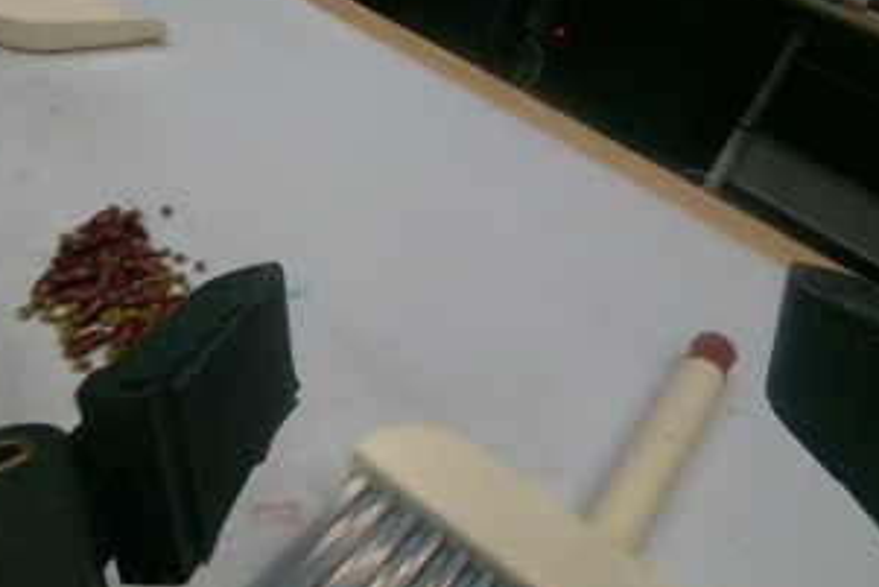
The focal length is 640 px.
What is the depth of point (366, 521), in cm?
19.6
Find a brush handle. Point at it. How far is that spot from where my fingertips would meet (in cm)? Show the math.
Where the fingertips would meet: at (531, 317), depth ≈ 11.2 cm
Brush handle: at (626, 506), depth ≈ 22.6 cm
Ahead = object depth - fingertip depth = 22.6 - 11.2 = 11.4 cm
Right of the fingertips ≈ 4.3 cm
Down from the fingertips ≈ 7.4 cm
Distance = √(ahead² + right² + down²) = √(11.4² + 4.3² + 7.4²) = 14.3 cm
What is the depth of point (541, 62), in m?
2.005
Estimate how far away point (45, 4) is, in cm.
42.2
